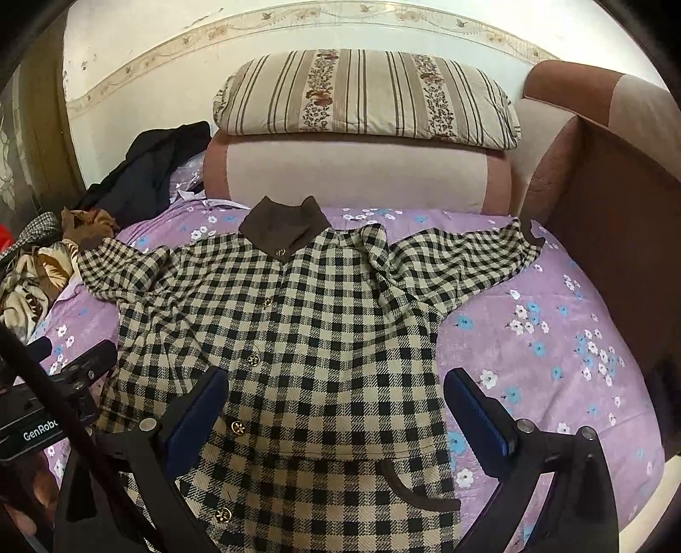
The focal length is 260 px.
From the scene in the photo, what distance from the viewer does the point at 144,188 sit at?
493 mm

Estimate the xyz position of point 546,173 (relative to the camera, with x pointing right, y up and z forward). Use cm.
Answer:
(55.0, 31.4, 46.4)

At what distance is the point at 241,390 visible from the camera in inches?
9.43

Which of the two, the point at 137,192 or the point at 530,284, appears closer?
the point at 530,284

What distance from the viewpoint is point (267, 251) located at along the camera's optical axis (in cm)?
40.7

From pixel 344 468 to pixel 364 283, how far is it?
244 millimetres

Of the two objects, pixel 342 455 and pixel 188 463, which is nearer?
pixel 188 463

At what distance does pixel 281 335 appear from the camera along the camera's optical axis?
0.991ft

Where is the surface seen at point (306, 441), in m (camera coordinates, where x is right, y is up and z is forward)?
(-0.027, -0.132, 0.205)

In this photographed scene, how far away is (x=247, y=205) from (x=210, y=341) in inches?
16.45

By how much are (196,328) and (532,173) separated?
0.787 m

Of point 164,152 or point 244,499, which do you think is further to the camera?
point 164,152

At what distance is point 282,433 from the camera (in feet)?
0.696

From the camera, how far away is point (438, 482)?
17.3 centimetres

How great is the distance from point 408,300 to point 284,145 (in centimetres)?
44.3

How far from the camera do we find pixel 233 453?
0.184m

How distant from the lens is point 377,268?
1.125 ft

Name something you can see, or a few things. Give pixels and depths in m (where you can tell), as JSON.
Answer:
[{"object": "brown wooden side panel", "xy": [617, 238]}, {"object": "brown-trimmed pocket", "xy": [417, 489], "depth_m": 0.172}, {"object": "black-and-cream checked coat", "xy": [298, 323], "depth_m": 0.311}, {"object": "brown collar", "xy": [283, 223], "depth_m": 0.458}, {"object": "pink headboard", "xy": [353, 170], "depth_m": 0.532}, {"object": "purple flowered bedspread", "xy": [553, 340], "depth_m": 0.280}]
